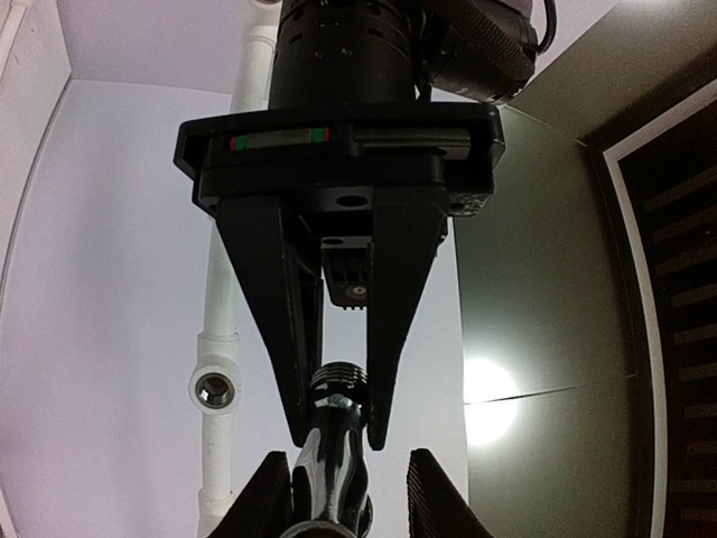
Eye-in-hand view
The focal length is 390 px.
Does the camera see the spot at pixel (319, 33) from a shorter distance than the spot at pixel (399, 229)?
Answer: no
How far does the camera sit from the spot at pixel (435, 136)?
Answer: approximately 99mm
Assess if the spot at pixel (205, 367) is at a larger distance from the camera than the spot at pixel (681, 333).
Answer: no
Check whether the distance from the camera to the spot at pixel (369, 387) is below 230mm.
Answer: yes
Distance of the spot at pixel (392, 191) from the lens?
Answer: approximately 96mm
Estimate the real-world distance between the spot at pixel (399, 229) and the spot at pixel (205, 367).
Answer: approximately 201mm
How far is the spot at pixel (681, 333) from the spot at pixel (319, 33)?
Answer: approximately 1708mm
